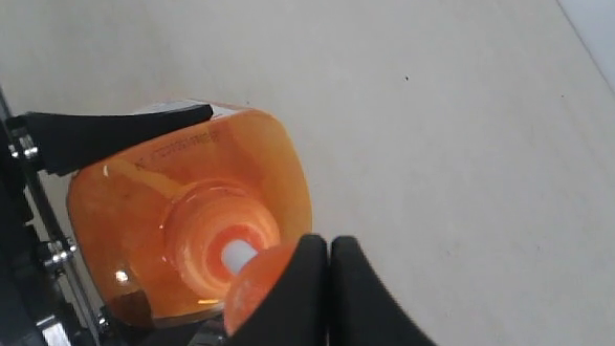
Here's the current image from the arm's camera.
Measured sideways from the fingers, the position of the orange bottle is 6 cm to the left.
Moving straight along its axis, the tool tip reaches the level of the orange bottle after 5 cm.
